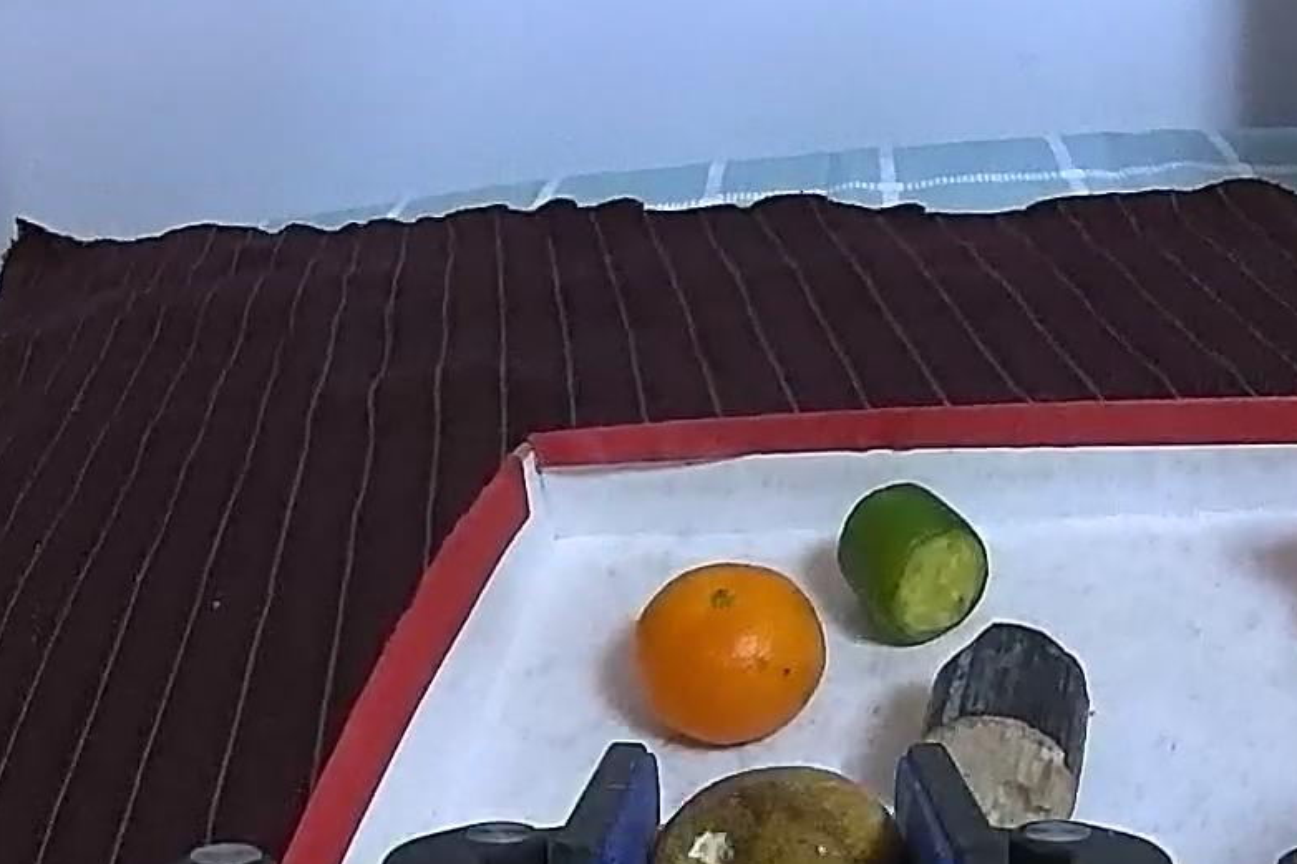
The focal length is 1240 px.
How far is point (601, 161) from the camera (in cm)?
90.2
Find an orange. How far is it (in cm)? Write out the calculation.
Pixel: (732, 655)
Edge pixels: (632, 655), (826, 655)
Size in pixels = 826 - 632 = 194 px
True size ≈ 4.2 cm
Distance from the camera = focal length * true size / size in pixels = 1240 * 4.2 / 194 = 26.8 cm
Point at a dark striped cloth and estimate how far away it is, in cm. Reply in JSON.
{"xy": [126, 503], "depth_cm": 39.6}
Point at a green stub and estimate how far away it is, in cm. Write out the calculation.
Pixel: (914, 544)
Edge pixels: (882, 488), (944, 632)
Size in pixels = sqrt((944 - 882)^2 + (632 - 488)^2) = 157 px
True size ≈ 3.8 cm
Distance from the camera = focal length * true size / size in pixels = 1240 * 3.8 / 157 = 30.0 cm
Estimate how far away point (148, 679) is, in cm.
31.1
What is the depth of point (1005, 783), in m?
0.234
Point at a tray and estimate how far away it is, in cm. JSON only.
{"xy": [392, 702], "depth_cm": 25.8}
